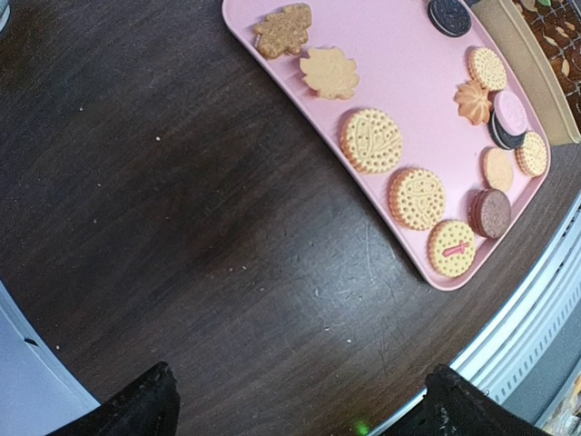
> If a cover slid in from the right edge of the image, would the black cookie at (450,18) be hidden after or before the tan leaf-shaped cookie at (329,73)?
before
> If this photo were rotated a quarter turn clockwise, would the black cookie at (450,18) end up below or above the tan leaf-shaped cookie at (329,73)?
below
